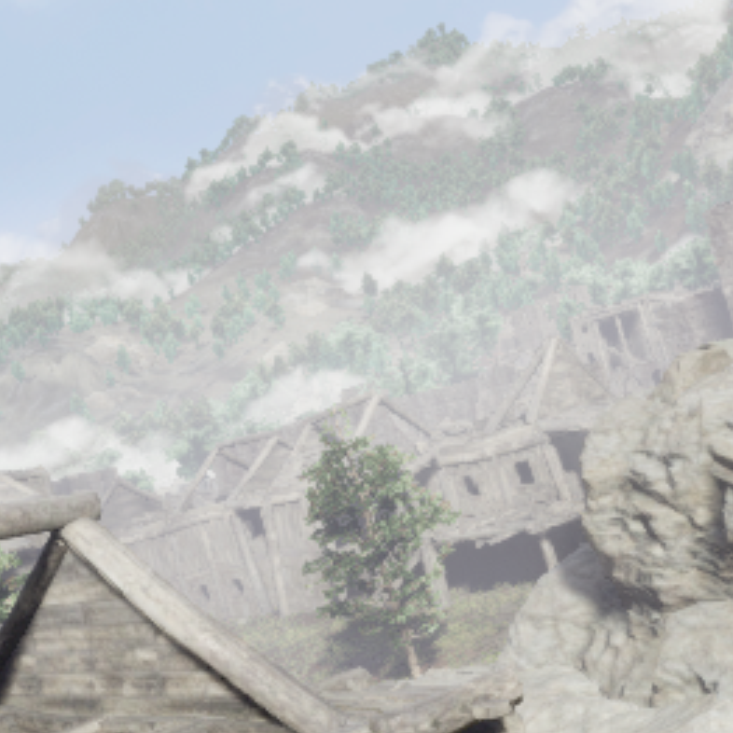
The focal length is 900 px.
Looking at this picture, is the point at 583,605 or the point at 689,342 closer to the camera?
the point at 583,605

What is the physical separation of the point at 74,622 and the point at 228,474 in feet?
177

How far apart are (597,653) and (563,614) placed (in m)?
1.66

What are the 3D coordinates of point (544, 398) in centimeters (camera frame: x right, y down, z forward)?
(684, 148, 3498)

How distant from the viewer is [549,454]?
3291 cm

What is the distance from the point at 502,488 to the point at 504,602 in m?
4.70

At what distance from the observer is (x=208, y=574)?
43973 mm

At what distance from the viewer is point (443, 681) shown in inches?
761

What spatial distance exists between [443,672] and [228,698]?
12.6m

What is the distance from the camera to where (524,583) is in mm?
33117

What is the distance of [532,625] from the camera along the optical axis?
1964 cm

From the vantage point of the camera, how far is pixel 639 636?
16944 mm

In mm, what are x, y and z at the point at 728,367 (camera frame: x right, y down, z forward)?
(7159, 154, 18050)

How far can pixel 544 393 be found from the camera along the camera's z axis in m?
34.8

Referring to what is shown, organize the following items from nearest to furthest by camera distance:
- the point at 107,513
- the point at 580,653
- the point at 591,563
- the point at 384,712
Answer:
the point at 384,712 < the point at 580,653 < the point at 591,563 < the point at 107,513

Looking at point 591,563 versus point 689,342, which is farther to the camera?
point 689,342

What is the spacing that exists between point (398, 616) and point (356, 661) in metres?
7.03

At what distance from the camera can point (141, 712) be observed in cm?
1042

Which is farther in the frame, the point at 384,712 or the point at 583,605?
the point at 583,605

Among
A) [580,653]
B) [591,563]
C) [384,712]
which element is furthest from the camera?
[591,563]

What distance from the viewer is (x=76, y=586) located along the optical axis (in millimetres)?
11265

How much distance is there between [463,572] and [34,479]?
60.7ft

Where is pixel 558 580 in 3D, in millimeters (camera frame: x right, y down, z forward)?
(4348, 5004, 20195)
